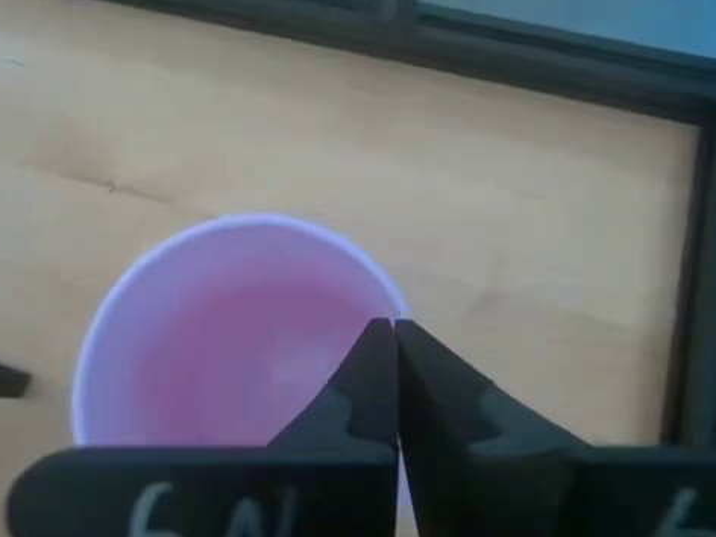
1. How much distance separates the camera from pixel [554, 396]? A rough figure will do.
22 cm
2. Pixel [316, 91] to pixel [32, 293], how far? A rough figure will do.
18 cm
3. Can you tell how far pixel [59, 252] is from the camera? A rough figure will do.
24 cm
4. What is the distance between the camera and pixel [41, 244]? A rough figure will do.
24 cm
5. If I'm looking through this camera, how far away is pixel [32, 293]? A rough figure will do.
23 cm
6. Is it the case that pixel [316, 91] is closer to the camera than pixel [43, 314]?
no
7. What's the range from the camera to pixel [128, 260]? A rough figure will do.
24 cm
